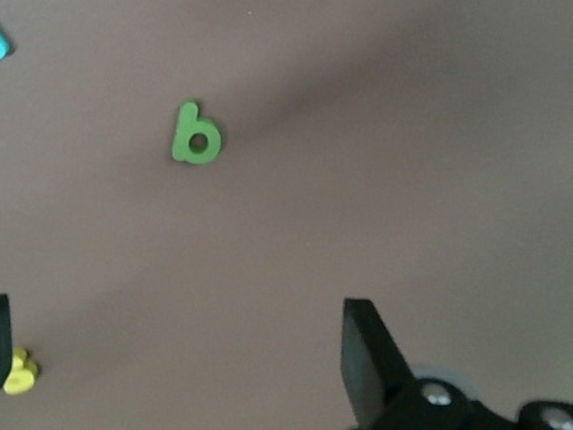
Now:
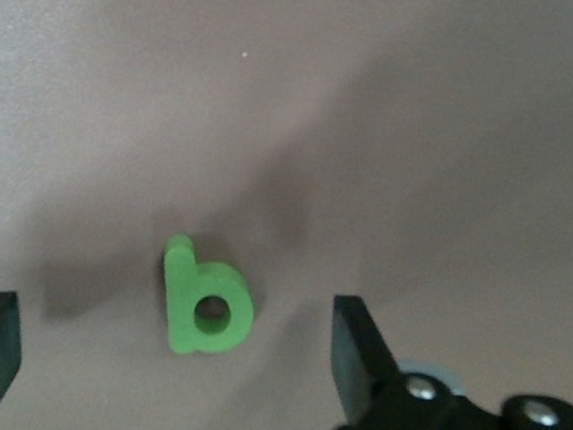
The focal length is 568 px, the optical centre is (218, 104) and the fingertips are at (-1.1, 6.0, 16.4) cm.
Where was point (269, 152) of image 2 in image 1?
[249, 66]
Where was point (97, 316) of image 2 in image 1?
[134, 132]
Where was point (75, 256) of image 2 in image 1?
[130, 98]
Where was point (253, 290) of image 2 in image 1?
[224, 134]
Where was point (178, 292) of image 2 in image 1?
[182, 129]
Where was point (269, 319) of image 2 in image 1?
[228, 153]
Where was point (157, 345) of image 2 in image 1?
[164, 153]
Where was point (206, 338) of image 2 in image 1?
[192, 155]
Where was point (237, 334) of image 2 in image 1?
[210, 156]
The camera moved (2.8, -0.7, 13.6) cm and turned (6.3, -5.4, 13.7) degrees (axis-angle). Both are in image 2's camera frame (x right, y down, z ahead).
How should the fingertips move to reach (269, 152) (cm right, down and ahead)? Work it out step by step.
In image 1: (249, 66)
Lens distortion: small
Without the rotation = (249, 66) rotated by (-6.3, 5.4, -13.7) degrees = (300, 115)
Parallax in y = 115 - 152 = -37 px
Pixels from centre = 115 - 104 = 11 px
Depth = (focal length * move down - pixels from centre * move ahead) / parallax = (568 * (-0.7) - 11 * 13.6) / (-37) = (-397.6 - 149.6) / (-37) = -547.2 / (-37) = 14.8 cm
Right of the camera = (x - centre x) * depth / focal length = (269 - 218) * 14.8 / 568 = 1.3 cm
Down from the camera = (y - centre y) * depth / focal length = (152 - 104) * 14.8 / 568 = 1.3 cm
Offset = (right, down, depth) - fingertips = (1.3, 1.3, 14.8) - (-1.1, 6.0, 16.4) = (2.4, -4.7, -1.6) cm
Between the fingers? no
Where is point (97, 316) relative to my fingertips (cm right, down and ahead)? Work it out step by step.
In image 1: (134, 132)
Lens distortion: small
Without the rotation = (134, 132) rotated by (-6.3, 5.4, -13.7) degrees = (203, 207)
Parallax in y = 207 - 316 = -109 px
Pixels from centre = 207 - 104 = 103 px
Depth = (focal length * move down - pixels from centre * move ahead) / parallax = (568 * (-0.7) - 103 * 13.6) / (-109) = (-397.6 - 1400.8) / (-109) = -1798.4 / (-109) = 16.5 cm
Right of the camera = (x - centre x) * depth / focal length = (97 - 218) * 16.5 / 568 = -3.5 cm
Down from the camera = (y - centre y) * depth / focal length = (316 - 104) * 16.5 / 568 = 6.2 cm
Offset = (right, down, depth) - fingertips = (-3.5, 6.2, 16.5) - (-1.1, 6.0, 16.4) = (-2.4, 0.2, 0.1) cm
Between the fingers? maybe
